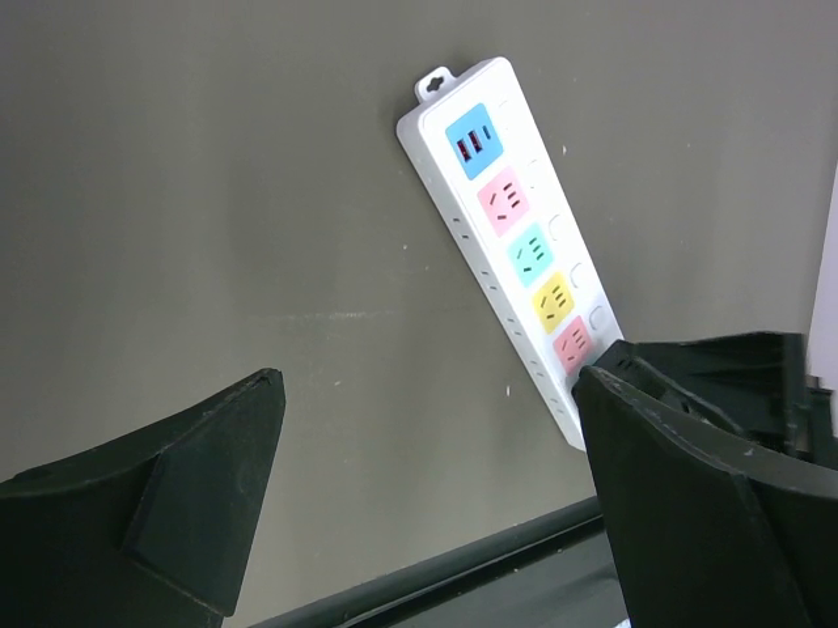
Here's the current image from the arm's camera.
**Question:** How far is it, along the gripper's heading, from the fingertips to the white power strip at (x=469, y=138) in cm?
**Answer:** 18.5

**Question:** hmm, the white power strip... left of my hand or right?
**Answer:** right

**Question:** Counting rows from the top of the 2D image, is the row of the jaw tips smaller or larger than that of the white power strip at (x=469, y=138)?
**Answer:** larger

